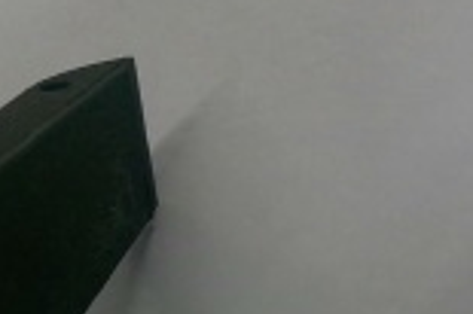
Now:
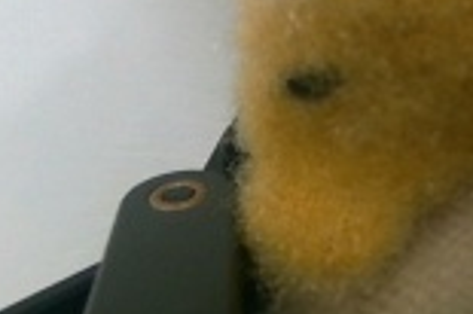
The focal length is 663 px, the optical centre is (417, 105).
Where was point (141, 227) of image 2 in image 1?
on the gripper
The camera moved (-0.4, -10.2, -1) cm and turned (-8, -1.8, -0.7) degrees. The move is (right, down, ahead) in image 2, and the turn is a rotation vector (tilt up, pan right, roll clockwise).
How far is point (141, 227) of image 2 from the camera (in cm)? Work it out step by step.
In image 1: it moves with the camera, so can't triangulate
Depth: about 7.3 cm
